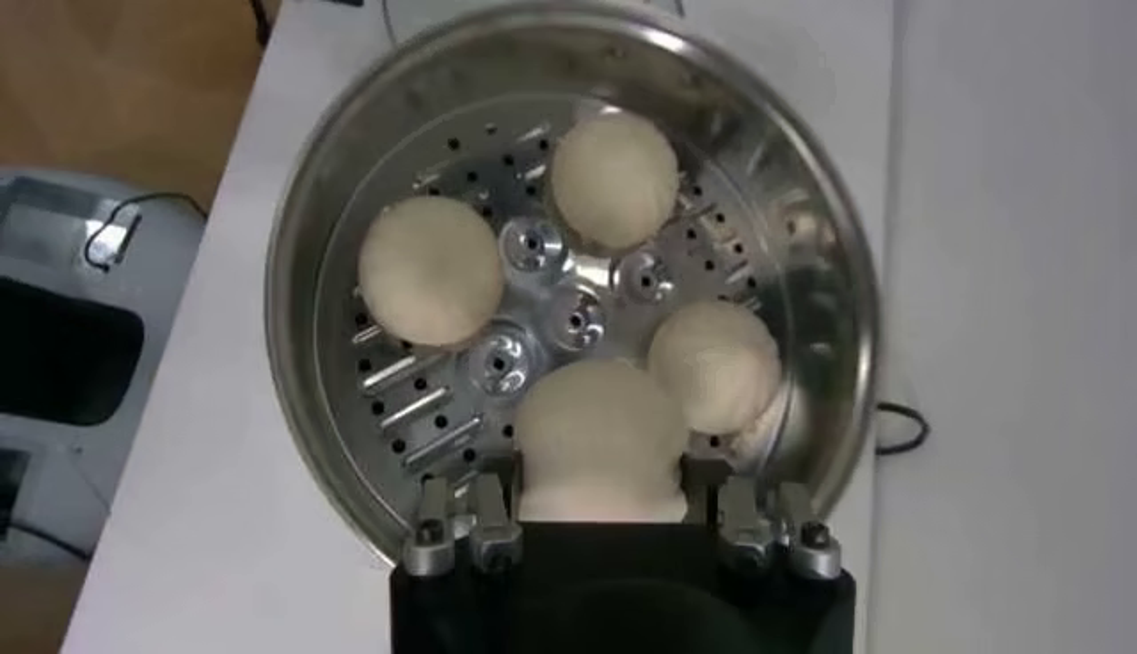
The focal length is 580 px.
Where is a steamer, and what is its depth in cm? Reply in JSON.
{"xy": [301, 267], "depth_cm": 25.8}
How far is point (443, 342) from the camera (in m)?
0.29
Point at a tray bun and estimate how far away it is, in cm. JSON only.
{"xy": [715, 359], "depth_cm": 30.7}
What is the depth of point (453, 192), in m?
0.33
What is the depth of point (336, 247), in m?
0.30
